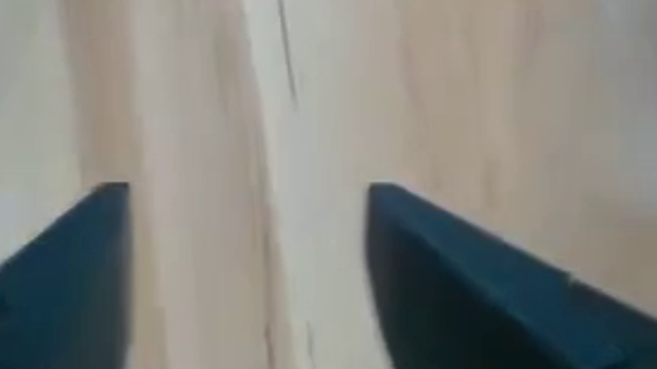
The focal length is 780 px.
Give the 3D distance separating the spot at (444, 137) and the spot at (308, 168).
37 millimeters.
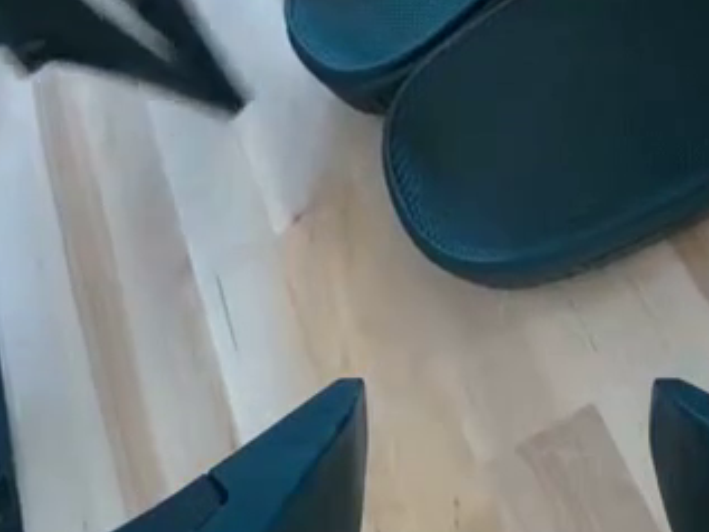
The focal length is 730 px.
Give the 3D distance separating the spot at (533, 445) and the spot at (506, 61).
116 millimeters.
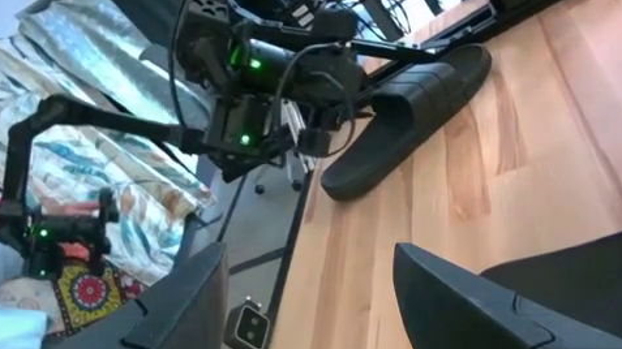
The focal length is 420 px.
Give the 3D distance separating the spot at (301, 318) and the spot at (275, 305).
59 millimeters.
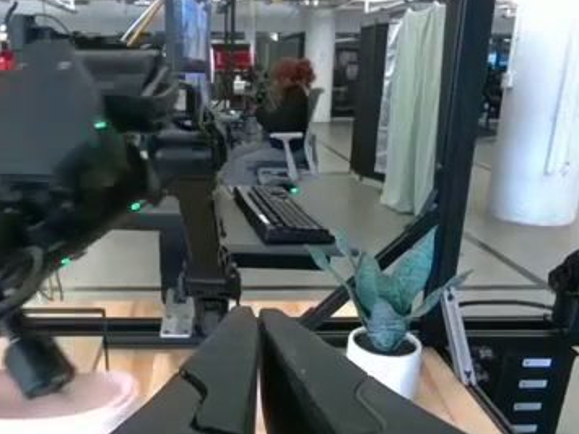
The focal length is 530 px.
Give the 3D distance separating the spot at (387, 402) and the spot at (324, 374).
11 millimeters.
